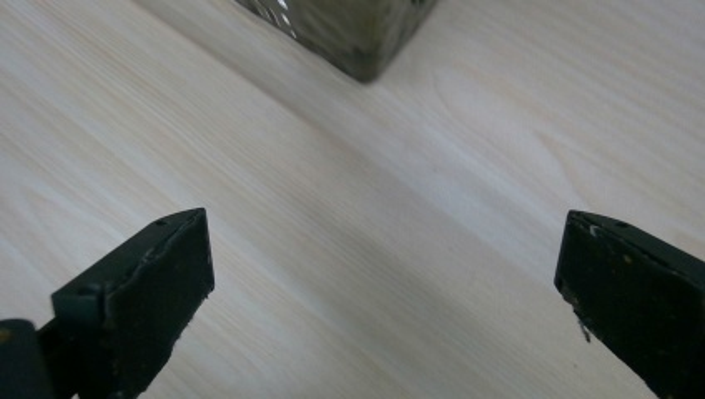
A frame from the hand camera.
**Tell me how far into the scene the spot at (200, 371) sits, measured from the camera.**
17.2 cm

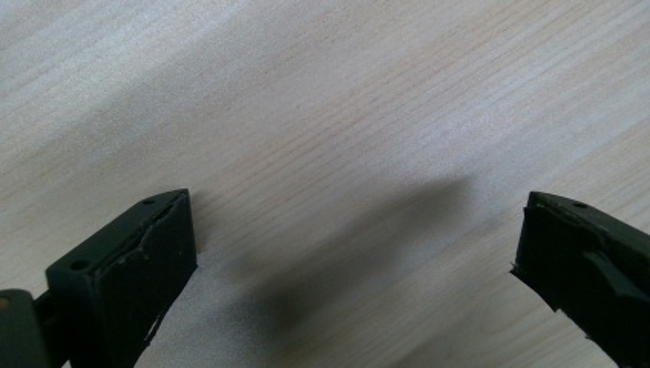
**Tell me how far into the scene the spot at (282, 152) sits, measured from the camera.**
9.9 cm

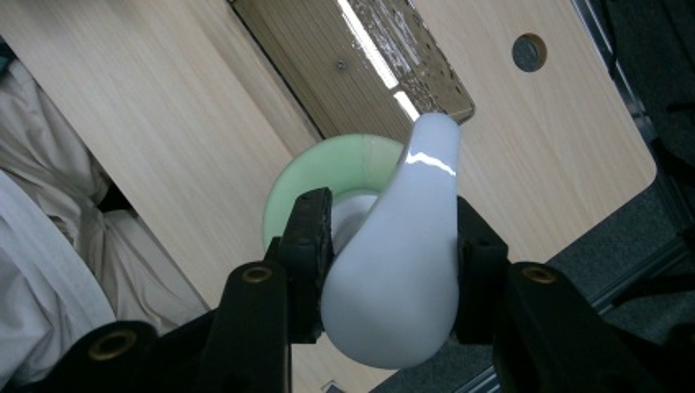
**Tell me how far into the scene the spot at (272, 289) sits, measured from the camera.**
6.7 cm

